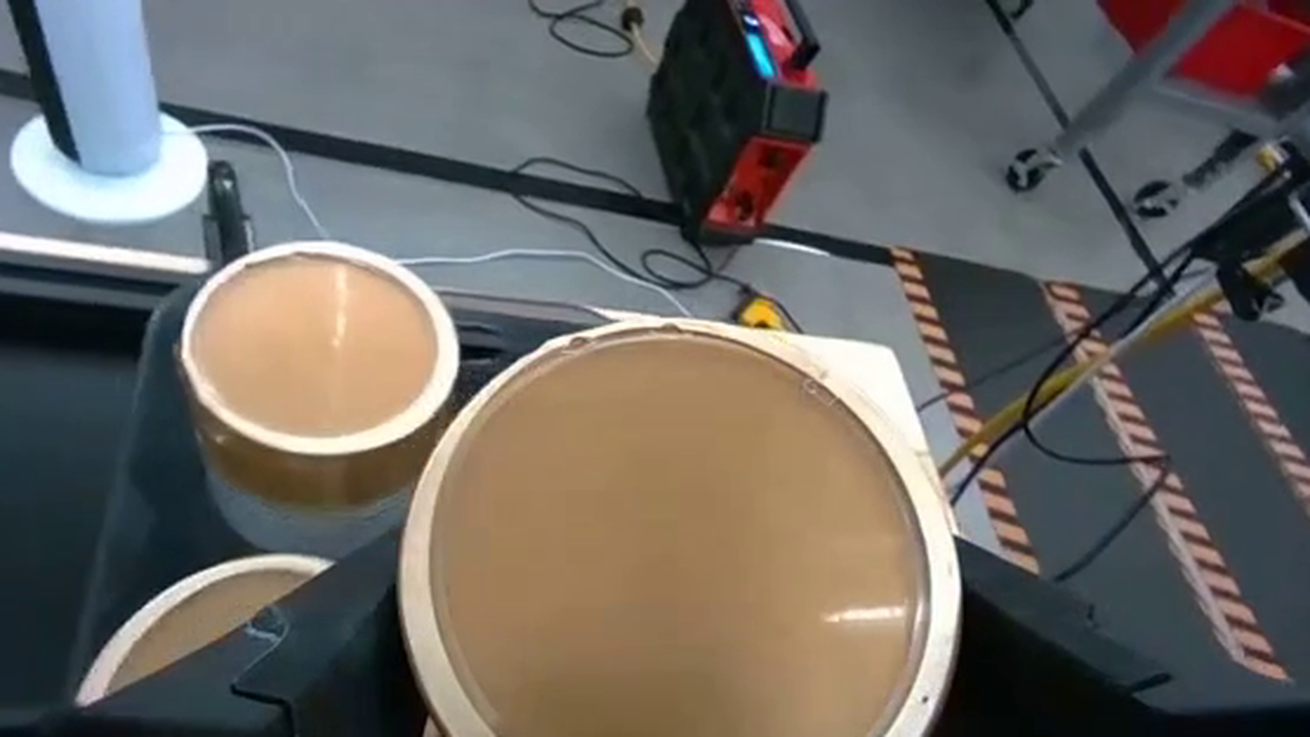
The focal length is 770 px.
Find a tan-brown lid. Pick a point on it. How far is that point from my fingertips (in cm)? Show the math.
Where the fingertips would meet: pixel (673, 550), depth ≈ 10.9 cm
Tan-brown lid: pixel (675, 542), depth ≈ 8.5 cm
Ahead = object depth − fingertip depth = 8.5 − 10.9 = -2.4 cm
Right of the fingertips ≈ -0.2 cm
Down from the fingertips ≈ -0.5 cm
Total distance = √(ahead² + right² + down²) = √((-2.4)² + (-0.2)² + (-0.5)²) = 2.5 cm
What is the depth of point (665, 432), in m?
0.087
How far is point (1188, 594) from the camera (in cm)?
159.4
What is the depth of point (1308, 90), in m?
2.141
